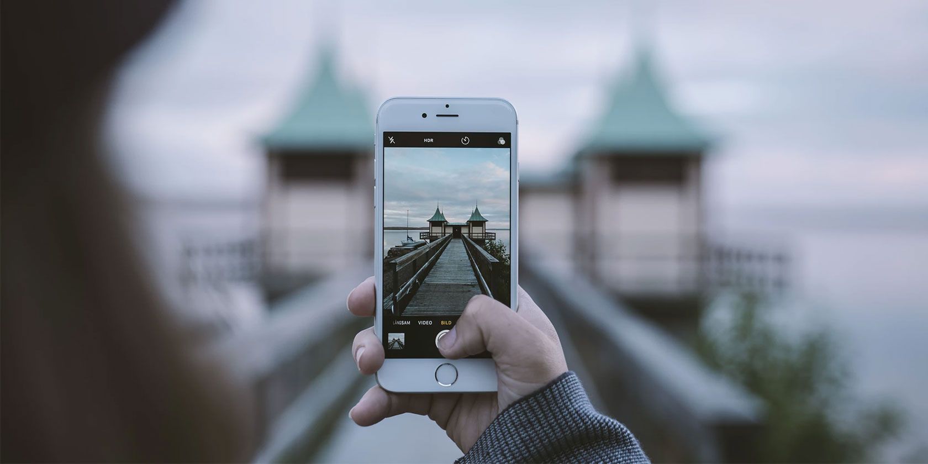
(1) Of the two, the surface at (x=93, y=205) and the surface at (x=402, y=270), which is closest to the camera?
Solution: The surface at (x=402, y=270).
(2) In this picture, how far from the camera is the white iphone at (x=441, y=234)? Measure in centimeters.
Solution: Around 42.6 centimetres.
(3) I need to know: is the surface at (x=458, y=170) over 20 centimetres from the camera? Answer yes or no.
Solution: Yes.
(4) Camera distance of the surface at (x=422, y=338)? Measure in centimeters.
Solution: Around 43.2 centimetres.
